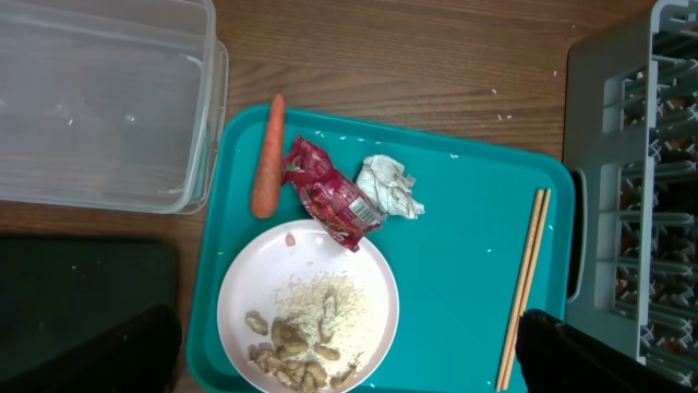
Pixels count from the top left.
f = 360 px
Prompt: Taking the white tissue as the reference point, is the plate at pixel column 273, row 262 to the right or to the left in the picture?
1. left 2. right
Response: 1.

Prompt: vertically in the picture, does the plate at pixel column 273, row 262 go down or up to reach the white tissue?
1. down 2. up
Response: 2.

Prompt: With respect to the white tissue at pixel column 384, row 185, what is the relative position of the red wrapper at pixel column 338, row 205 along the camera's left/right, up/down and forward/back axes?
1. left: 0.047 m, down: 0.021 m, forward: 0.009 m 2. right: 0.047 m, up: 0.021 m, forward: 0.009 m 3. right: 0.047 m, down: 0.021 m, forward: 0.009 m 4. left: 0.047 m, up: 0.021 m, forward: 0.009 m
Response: 1.

